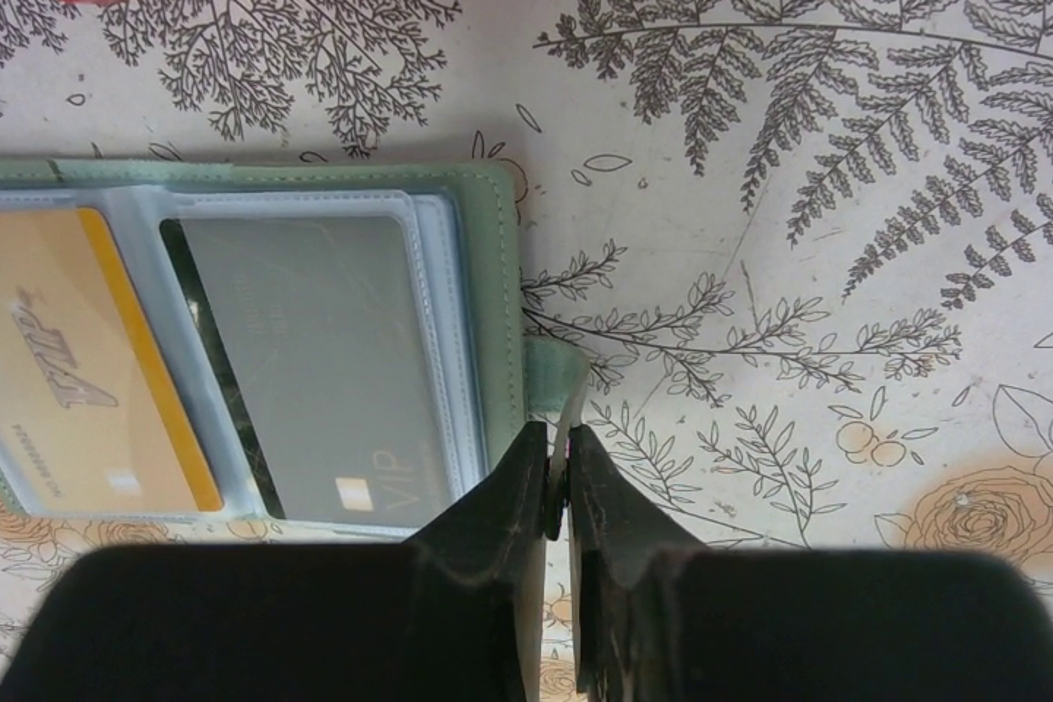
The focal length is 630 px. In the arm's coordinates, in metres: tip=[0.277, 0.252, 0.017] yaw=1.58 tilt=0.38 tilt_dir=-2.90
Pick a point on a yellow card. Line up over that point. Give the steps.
Yellow card: pixel (46, 337)
Spot straight below the gripper: (562, 415)
Error right in the picture ≈ -0.121 m
Error up in the picture ≈ 0.022 m
Picture right, in the arm's axes = (cos(yaw), sin(yaw)) = (cos(1.58), sin(1.58)) = (-0.009, 1.000)
Picture up, in the arm's axes = (-sin(yaw), cos(yaw)) = (-1.000, -0.009)
Move = error right × picture right + error up × picture up = -0.121 × (-0.009, 1.000) + 0.022 × (-1.000, -0.009) = (-0.021, -0.121) m
Goal = tip + move = (0.277, 0.252) + (-0.021, -0.121) = (0.256, 0.131) m
Distance to move = √((-0.021)² + (-0.121)²) = 0.123 m
Already lined up (within 0.02 m)? 0.123 ≥ 0.02, so no
